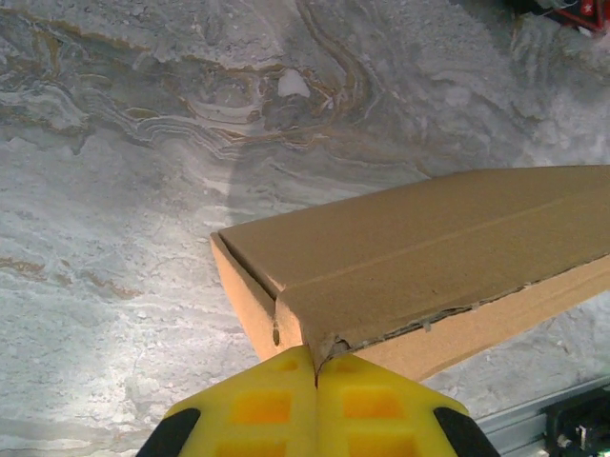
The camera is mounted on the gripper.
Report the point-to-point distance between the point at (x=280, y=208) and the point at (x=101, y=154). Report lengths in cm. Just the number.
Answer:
11.1
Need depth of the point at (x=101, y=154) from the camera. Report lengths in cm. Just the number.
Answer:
21.1
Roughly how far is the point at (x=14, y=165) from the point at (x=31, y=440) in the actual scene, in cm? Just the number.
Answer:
16.1
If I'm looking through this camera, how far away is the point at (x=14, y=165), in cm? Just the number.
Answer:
19.8
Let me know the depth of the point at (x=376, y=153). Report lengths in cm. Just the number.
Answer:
27.0
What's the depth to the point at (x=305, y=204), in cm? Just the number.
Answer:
25.7
